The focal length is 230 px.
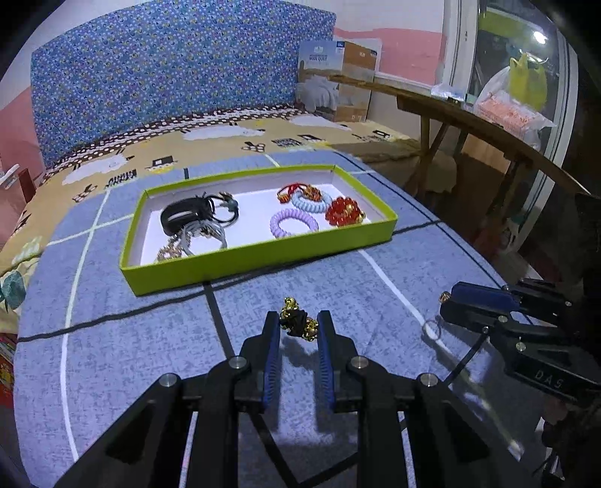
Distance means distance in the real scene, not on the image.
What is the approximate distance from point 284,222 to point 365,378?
21.1 centimetres

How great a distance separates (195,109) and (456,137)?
4.784 ft

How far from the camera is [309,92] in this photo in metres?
1.159

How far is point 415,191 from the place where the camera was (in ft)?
2.712

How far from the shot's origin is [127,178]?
48.5 cm

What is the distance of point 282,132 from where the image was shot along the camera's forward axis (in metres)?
0.846

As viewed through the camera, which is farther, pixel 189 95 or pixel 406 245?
pixel 189 95

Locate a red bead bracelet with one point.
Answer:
(345, 212)

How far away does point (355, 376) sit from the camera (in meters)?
0.073

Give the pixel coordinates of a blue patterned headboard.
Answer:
(169, 75)

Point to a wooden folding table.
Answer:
(470, 124)

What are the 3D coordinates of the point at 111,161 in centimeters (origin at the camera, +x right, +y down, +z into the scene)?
(-70.0, -36.4, 60.4)

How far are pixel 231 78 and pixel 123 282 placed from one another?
1.380m

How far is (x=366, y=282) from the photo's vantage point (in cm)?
20.8

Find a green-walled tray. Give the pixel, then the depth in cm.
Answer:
(263, 259), 19.6 cm

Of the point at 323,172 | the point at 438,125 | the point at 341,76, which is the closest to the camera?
the point at 323,172

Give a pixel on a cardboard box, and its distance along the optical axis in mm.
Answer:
(322, 64), 966 mm

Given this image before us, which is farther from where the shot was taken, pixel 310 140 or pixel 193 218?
pixel 310 140

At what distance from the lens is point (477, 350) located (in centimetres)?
15.3

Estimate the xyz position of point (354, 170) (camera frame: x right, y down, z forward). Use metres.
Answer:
(0.106, -0.162, 0.400)

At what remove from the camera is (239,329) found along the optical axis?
161mm

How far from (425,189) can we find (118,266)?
1.060 m
